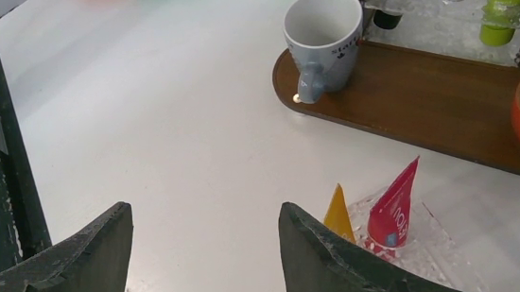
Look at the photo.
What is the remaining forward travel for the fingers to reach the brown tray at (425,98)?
213 mm
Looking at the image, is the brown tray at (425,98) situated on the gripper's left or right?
right
